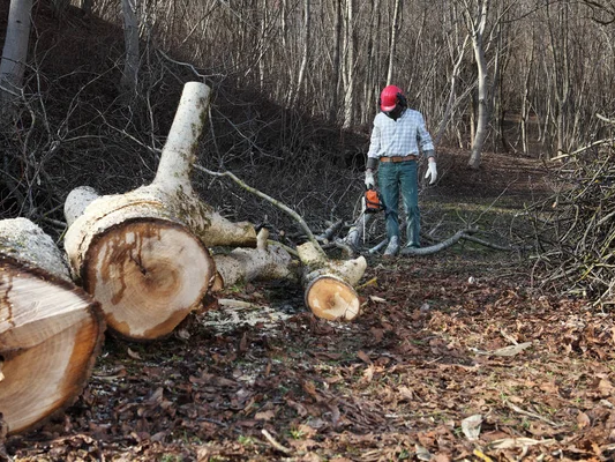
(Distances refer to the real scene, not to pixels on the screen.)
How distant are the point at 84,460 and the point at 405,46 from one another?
81.5 ft

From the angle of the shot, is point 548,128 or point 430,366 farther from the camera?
point 548,128

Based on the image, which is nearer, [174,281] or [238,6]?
[174,281]

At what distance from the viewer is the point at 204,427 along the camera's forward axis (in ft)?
9.45

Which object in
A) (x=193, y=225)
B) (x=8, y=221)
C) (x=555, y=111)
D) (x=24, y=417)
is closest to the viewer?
(x=24, y=417)

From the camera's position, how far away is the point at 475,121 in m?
26.0

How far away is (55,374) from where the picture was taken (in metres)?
2.83

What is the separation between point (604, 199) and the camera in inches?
210

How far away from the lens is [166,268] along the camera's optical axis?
375 cm

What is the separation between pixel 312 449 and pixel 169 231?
1.55m

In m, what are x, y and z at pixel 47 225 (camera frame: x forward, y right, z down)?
(6.70, -2.62, -0.05)

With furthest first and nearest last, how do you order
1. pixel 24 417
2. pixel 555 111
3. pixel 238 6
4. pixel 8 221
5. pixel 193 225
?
pixel 555 111
pixel 238 6
pixel 193 225
pixel 8 221
pixel 24 417

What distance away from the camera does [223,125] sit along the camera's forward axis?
1172 centimetres

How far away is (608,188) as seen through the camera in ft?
17.9

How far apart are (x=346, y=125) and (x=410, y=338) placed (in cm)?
1441

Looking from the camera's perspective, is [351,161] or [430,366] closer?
[430,366]

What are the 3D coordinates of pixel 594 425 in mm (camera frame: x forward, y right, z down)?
(2939, 1254, 849)

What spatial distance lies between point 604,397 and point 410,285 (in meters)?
2.74

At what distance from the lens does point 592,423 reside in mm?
2982

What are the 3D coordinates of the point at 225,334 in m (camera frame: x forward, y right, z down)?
(4.28, -0.53, 0.66)

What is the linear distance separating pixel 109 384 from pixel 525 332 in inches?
110

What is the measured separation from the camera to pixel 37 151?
6977mm

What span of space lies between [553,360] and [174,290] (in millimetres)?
2291
